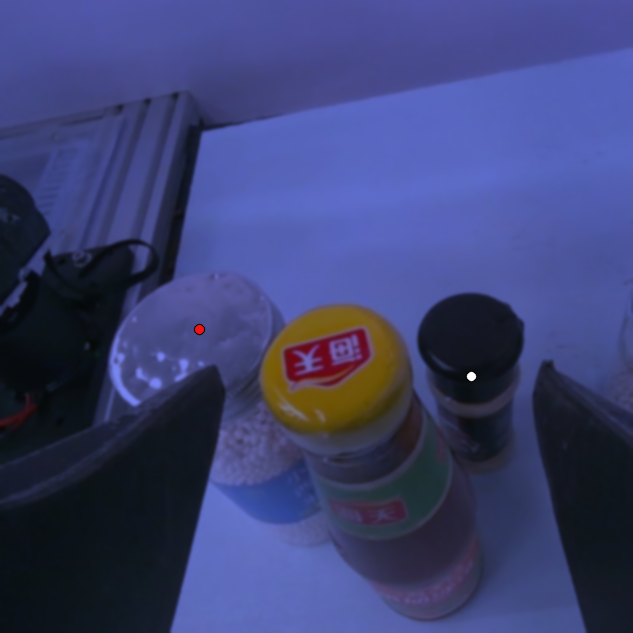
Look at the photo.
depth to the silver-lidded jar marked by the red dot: 186 millimetres.
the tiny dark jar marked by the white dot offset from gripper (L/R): 35 millimetres to the right.
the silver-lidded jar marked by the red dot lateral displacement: 58 millimetres to the left.
